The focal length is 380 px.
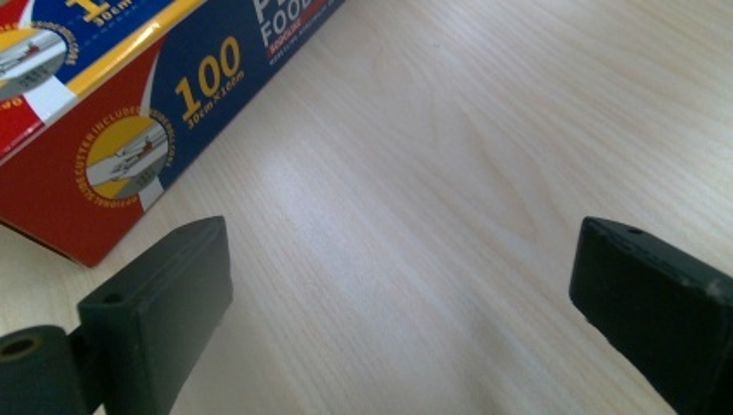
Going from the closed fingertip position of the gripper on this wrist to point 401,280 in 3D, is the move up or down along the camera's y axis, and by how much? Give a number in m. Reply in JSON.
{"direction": "down", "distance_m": 0.020}

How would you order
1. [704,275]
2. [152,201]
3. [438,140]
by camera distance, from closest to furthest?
[704,275], [152,201], [438,140]

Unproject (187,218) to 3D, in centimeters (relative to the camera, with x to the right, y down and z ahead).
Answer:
(-7.0, 0.5, 14.6)

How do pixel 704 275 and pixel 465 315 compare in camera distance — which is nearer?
pixel 704 275

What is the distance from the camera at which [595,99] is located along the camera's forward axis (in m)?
0.182

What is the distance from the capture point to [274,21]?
164 millimetres

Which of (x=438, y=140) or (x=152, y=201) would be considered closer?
(x=152, y=201)

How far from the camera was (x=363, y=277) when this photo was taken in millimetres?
137

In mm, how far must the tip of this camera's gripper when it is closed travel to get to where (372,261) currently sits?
32

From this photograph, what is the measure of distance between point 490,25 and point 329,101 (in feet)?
0.341

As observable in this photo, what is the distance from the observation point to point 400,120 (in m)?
0.172

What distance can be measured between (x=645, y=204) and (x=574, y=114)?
5.1 centimetres

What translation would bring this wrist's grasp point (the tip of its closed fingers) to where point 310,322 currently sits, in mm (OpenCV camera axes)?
(-28, 33, 17)

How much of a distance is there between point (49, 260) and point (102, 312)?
0.111 meters

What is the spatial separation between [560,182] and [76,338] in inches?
6.52

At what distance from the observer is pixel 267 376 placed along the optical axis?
12.1 centimetres

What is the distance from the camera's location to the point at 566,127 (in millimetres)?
173

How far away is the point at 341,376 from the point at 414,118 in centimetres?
11.2

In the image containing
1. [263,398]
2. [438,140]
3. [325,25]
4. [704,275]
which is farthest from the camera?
[325,25]

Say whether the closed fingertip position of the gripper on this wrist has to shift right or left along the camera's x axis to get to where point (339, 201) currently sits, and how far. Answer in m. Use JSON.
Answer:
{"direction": "left", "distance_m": 0.019}

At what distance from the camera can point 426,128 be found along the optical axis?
170mm

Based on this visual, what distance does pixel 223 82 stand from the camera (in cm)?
15.3

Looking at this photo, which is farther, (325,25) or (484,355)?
(325,25)

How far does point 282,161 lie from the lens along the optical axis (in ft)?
0.522

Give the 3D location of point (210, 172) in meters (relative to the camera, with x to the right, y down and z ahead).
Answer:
(-0.065, -0.015, 0.156)

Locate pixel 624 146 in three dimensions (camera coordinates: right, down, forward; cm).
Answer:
(11.8, -2.8, 16.9)
